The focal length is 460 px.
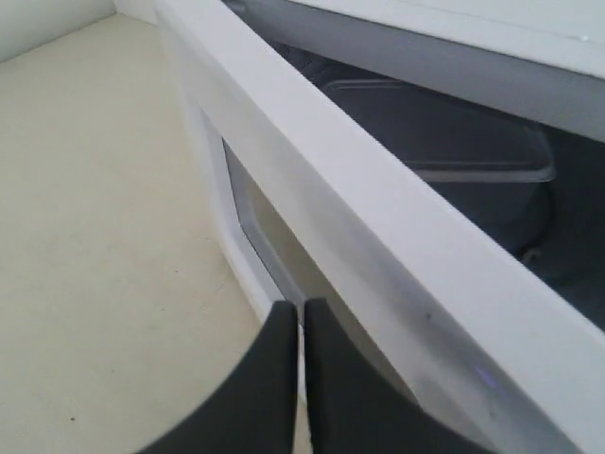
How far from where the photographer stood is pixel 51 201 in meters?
0.535

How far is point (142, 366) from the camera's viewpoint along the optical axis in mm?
382

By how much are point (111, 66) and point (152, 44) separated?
91 millimetres

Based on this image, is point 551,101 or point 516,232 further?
point 516,232

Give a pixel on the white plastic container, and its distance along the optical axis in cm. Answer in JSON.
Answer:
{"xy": [445, 132], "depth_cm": 37.5}

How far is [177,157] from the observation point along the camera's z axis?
1.921 feet

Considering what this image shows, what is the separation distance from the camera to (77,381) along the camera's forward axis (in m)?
0.374

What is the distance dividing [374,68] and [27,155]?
51.9cm

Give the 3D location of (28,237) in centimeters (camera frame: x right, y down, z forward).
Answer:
(-28.6, 3.1, 49.5)

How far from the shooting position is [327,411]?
0.231ft

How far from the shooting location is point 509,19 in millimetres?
235

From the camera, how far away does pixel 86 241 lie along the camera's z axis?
1.596 ft

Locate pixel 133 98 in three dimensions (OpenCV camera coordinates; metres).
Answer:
(-0.248, -0.162, 0.696)

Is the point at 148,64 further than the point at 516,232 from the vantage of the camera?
Yes

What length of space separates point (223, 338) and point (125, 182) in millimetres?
255

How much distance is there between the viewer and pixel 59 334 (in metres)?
0.407

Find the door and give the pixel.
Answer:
(312, 199)

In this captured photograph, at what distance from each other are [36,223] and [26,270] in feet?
0.221

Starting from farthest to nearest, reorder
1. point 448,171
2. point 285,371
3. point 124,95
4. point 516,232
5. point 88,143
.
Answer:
point 124,95 → point 88,143 → point 516,232 → point 448,171 → point 285,371
